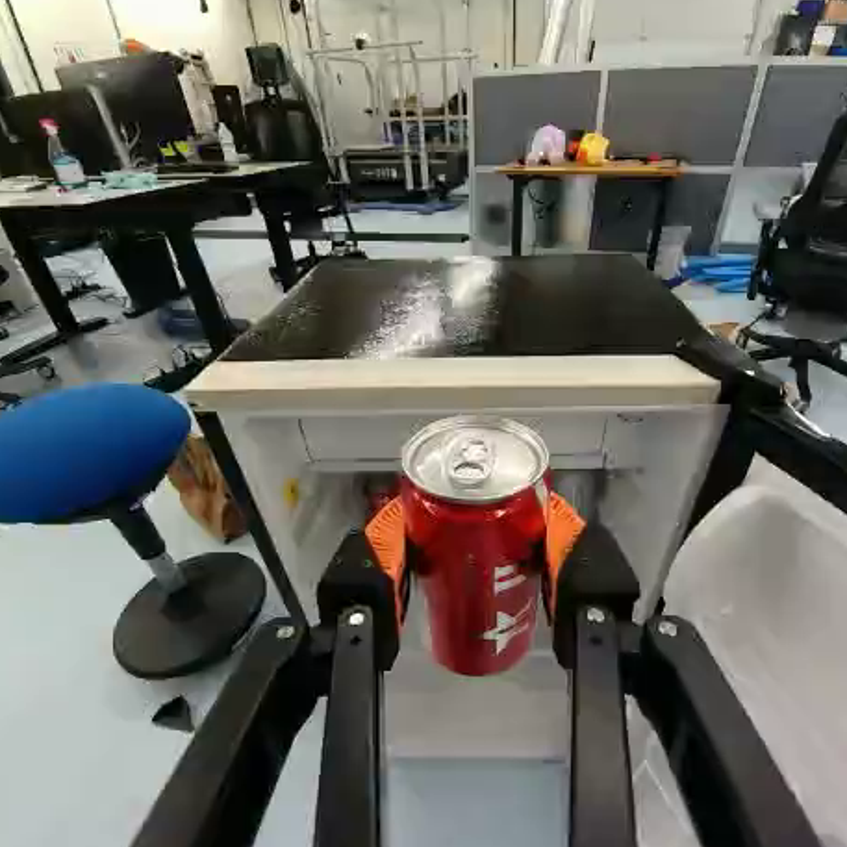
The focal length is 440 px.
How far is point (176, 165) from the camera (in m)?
1.972
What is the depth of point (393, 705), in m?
0.837
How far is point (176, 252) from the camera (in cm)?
182.2
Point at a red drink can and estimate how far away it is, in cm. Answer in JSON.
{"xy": [484, 601], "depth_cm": 17.8}
